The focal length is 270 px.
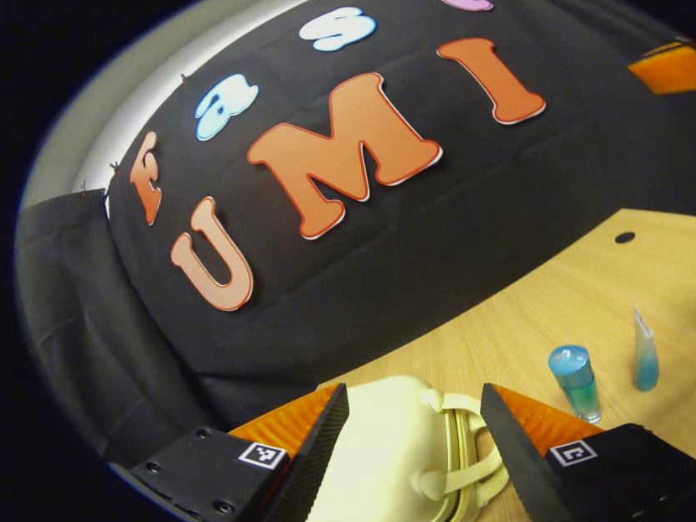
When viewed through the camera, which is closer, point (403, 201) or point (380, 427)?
point (380, 427)

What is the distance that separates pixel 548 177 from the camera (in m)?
0.525

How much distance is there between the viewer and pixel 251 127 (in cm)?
60.9

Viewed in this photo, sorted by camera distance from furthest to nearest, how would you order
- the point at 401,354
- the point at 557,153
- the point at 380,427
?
the point at 401,354
the point at 557,153
the point at 380,427

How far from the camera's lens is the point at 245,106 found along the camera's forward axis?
1.957 feet

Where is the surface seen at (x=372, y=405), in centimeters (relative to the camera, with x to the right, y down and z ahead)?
(2.1, 21.1, 30.0)

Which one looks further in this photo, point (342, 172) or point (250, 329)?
point (250, 329)

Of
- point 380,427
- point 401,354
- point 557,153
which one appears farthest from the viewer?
point 401,354

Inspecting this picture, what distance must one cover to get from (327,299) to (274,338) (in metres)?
0.249

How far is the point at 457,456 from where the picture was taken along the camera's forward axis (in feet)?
0.645

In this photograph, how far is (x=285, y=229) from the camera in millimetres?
677

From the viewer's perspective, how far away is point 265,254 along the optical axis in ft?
2.313

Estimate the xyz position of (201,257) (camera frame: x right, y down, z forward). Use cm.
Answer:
(-47.0, -1.7, 76.2)

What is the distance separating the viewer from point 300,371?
2.691 feet

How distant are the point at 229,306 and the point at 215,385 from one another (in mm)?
418

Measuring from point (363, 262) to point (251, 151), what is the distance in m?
0.450

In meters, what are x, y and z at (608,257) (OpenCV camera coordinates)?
(0.596, -0.019, 0.404)

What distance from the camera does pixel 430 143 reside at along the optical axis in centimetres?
55.3

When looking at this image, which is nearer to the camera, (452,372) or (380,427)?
(380,427)

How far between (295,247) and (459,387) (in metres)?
0.533

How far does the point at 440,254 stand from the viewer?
641mm

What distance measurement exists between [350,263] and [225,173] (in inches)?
17.74

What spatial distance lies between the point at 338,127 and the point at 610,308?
2.381 feet
